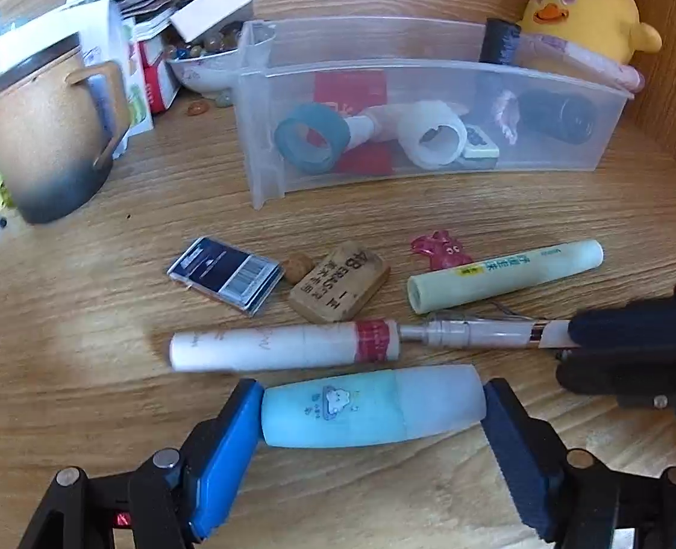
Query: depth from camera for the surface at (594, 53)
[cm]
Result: around 24.3 centimeters
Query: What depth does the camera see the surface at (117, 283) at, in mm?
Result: around 167 millimeters
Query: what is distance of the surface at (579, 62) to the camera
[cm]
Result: around 24.6 centimeters
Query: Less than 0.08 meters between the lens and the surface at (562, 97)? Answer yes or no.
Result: no
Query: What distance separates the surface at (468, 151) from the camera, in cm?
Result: around 20.5 centimeters
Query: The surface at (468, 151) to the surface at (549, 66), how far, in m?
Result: around 0.160 meters
